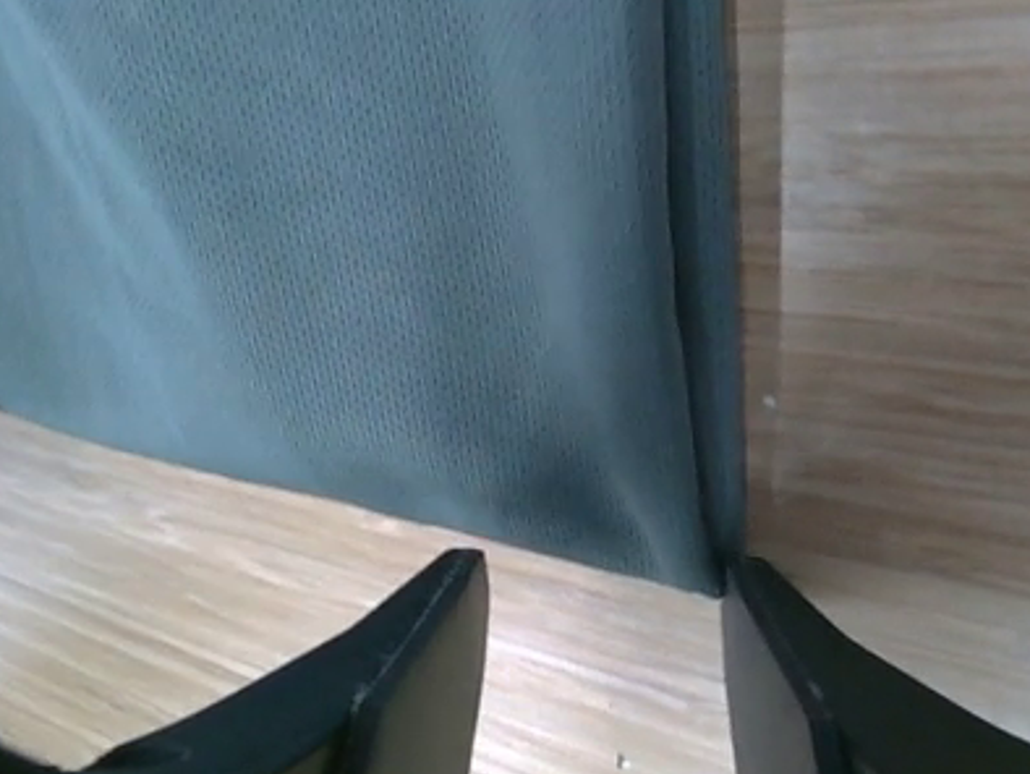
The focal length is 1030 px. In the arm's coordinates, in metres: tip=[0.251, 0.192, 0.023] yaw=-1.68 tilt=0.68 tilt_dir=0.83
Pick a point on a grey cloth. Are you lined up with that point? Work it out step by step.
Grey cloth: pixel (257, 132)
Spot straight below the gripper: (619, 557)
Error right in the image ~ -0.060 m
Error up in the image ~ 0.057 m
Image right, in the arm's axes = (cos(yaw), sin(yaw)) = (cos(-1.68), sin(-1.68)) = (-0.109, -0.994)
Image up, in the arm's axes = (-sin(yaw), cos(yaw)) = (0.994, -0.109)
Move = error right * image right + error up * image up = -0.060 * (-0.109, -0.994) + 0.057 * (0.994, -0.109) = (0.063, 0.053) m
Goal = tip + move = (0.251, 0.192) + (0.063, 0.053) = (0.314, 0.245) m
Length of the move = sqrt(0.063**2 + 0.053**2) = 0.082 m
Lined up (within 0.02 m)? 0.082 >= 0.02, so no
